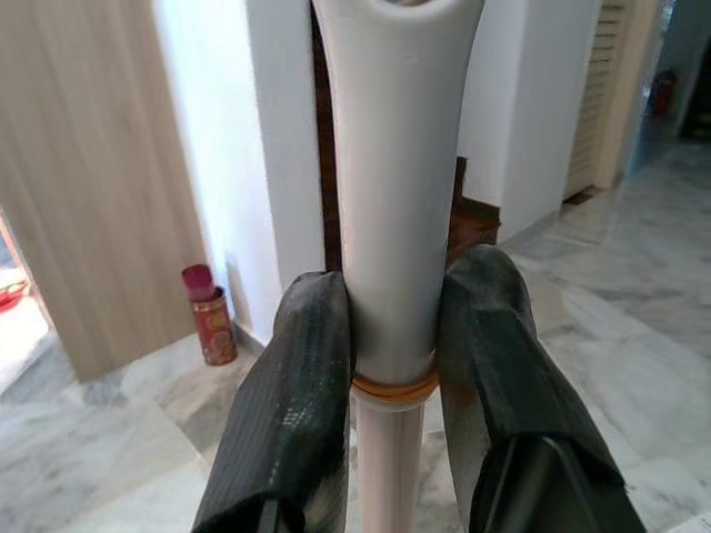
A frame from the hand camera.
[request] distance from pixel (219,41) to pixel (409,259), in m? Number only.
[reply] 1.004
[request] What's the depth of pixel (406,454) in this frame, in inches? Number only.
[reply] 4.7
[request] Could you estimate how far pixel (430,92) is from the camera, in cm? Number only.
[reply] 6.7
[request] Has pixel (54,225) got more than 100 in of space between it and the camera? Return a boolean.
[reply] false
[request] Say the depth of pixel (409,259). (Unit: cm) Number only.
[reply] 8.2
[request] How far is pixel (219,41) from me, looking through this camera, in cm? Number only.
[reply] 92.3
